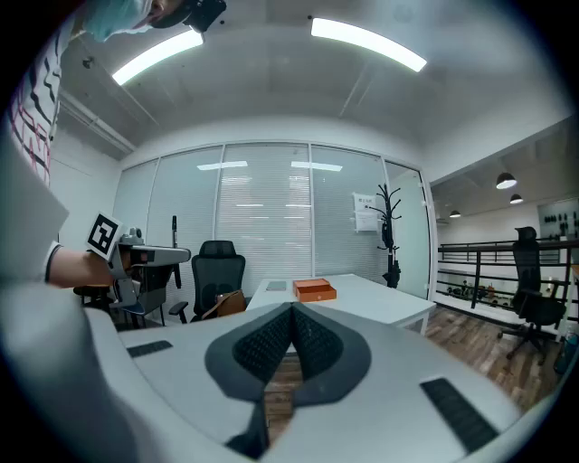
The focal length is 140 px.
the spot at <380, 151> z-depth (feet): 5.6
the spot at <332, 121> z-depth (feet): 5.6
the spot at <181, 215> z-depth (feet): 4.6
